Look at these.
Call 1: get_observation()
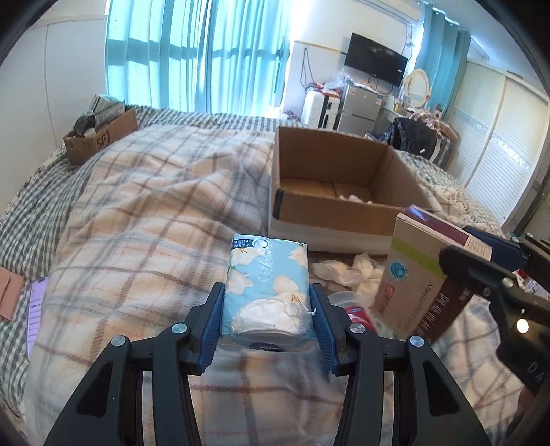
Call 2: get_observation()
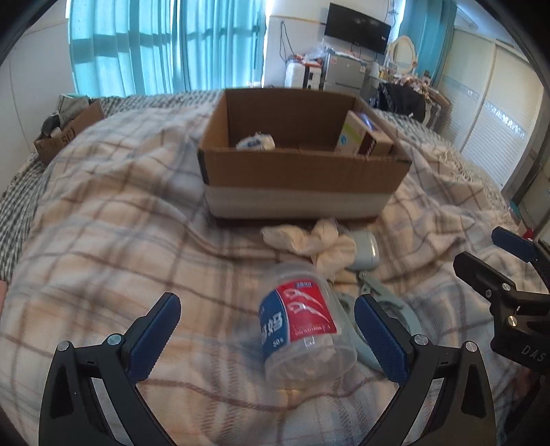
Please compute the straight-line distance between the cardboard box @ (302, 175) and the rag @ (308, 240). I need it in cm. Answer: 6.1
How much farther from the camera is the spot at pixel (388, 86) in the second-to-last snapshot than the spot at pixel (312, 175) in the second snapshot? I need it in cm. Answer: 148.9
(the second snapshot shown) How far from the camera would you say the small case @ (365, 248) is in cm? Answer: 22.3
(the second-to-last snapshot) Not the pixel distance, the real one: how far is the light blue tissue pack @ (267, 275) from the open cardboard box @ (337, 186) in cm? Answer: 33.7
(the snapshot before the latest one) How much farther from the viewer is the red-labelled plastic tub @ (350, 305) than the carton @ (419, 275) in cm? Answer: 6.6
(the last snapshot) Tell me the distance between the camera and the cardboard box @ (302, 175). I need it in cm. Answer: 18.4
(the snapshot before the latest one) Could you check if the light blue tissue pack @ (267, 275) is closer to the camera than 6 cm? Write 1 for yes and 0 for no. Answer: 0
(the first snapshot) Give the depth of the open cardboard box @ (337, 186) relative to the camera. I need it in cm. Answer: 39.7
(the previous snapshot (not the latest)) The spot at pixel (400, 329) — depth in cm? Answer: 13.7
